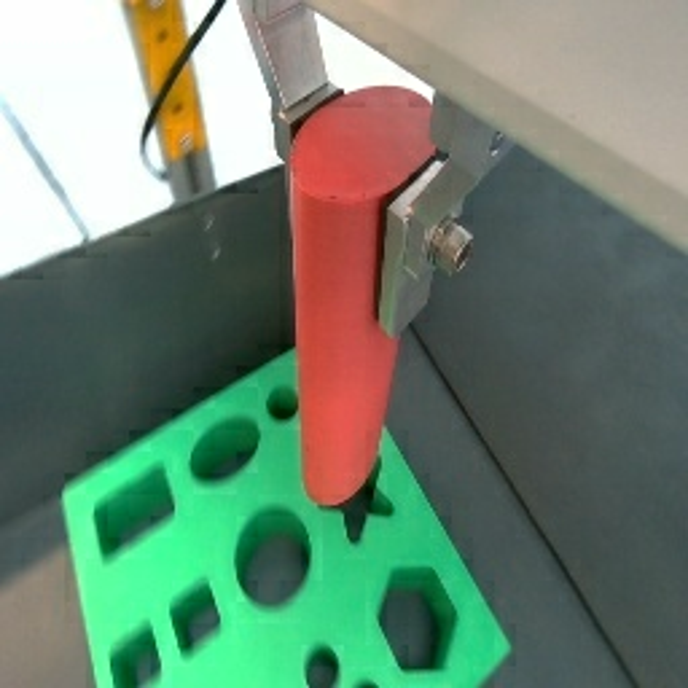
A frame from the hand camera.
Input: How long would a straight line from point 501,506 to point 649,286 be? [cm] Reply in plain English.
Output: They're about 17.5 cm apart.
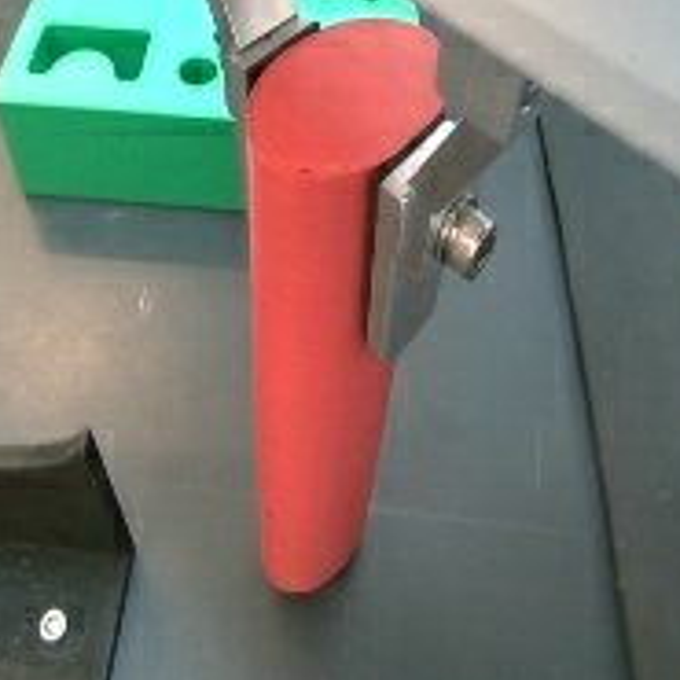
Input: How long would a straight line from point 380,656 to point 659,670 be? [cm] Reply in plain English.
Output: They're about 10.8 cm apart.
